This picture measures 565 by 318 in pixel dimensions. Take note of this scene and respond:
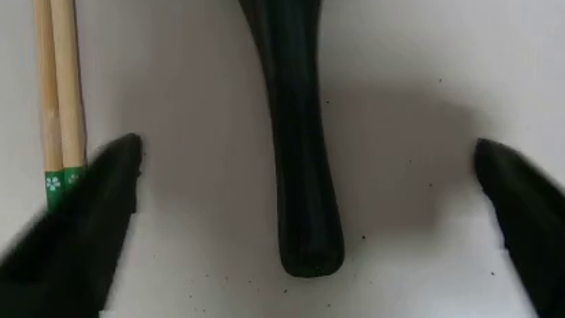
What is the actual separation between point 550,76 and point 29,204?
196 millimetres

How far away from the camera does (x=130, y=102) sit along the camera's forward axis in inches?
6.46

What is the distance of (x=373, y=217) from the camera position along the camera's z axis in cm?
16.2

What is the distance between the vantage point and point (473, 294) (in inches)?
6.39

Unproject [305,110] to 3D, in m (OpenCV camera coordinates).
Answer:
(0.007, -0.016, 0.145)

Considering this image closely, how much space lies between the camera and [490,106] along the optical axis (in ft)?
0.511

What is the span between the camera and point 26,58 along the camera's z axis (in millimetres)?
166

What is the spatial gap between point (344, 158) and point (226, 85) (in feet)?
0.162

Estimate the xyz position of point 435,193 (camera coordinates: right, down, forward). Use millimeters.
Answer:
(54, 12, 159)

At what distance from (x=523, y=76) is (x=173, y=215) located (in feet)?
0.437

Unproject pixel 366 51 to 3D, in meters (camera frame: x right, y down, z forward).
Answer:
(0.029, -0.037, 0.157)

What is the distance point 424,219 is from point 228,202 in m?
0.071

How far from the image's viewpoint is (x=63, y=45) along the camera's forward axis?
160 mm

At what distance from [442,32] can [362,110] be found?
0.038 m

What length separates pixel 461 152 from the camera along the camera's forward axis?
157 mm

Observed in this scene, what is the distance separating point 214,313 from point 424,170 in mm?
94

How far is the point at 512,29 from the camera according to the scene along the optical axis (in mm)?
153

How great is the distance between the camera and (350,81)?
0.518 feet
